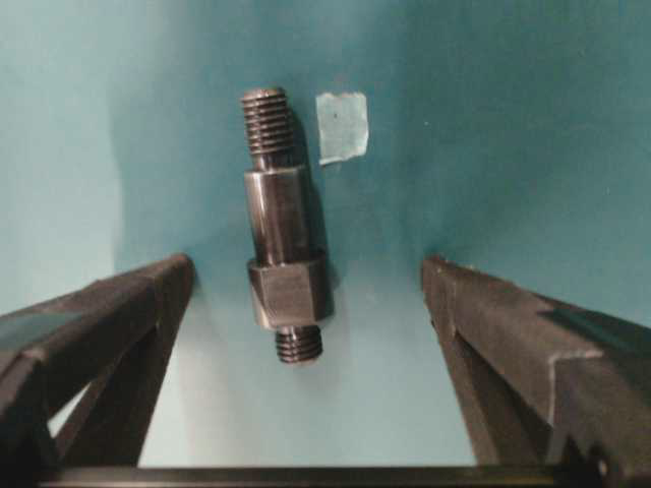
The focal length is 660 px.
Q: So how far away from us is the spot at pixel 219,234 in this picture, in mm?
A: 161 mm
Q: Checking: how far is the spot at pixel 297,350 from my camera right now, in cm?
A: 15.9 cm
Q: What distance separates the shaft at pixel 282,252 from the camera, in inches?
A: 5.9 in
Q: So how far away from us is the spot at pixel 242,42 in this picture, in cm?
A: 14.9 cm
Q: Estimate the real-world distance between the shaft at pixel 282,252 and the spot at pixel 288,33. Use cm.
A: 4.9 cm
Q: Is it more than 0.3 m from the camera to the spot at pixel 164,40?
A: no
